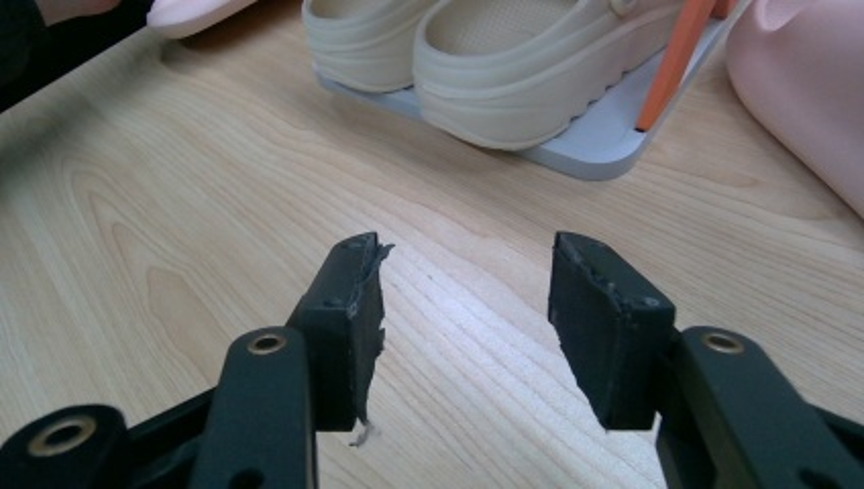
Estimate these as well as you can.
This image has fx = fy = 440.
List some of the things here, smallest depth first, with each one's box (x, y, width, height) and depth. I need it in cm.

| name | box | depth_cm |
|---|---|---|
| pink shoe | [727, 0, 137, 216] | 19.4 |
| gray shoe rack | [318, 18, 407, 163] | 22.4 |

